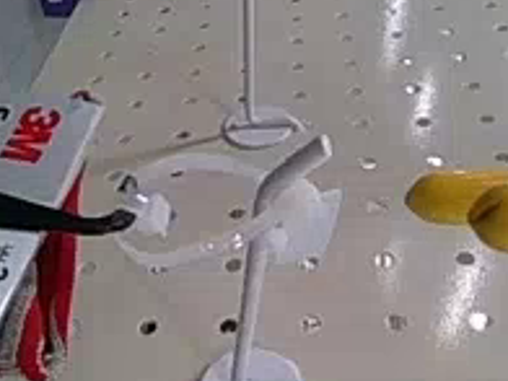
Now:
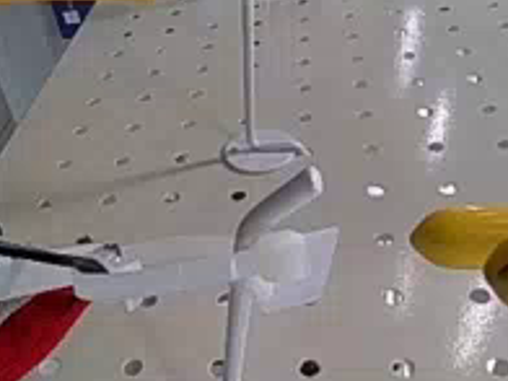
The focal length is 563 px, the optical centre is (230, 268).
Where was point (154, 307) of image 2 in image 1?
[166, 274]
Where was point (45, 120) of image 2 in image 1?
[49, 99]
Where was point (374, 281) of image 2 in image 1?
[370, 245]
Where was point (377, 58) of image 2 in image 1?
[366, 37]
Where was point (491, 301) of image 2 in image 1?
[475, 263]
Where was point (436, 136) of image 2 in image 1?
[423, 111]
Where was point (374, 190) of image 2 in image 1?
[367, 163]
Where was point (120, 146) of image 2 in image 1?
[124, 123]
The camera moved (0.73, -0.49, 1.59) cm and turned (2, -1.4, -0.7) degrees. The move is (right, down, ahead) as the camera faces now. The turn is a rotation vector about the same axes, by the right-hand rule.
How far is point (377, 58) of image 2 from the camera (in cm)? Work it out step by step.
Same point in image 1: (366, 37)
Lens distortion: small
With the camera's turn undone = (366, 37) rotated by (-2, 1.4, 0.7) degrees = (381, 60)
Disparity in x = 381 − 377 = 4 px, too small to triangulate
Estimated depth ≈ 31.1 cm
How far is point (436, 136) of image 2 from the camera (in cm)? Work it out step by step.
Same point in image 1: (423, 111)
Lens distortion: small
With the camera's turn undone = (423, 111) rotated by (-2, 1.4, 0.7) degrees = (438, 133)
Disparity in y = 133 − 136 = -3 px, too small to triangulate
Estimated depth ≈ 25.6 cm
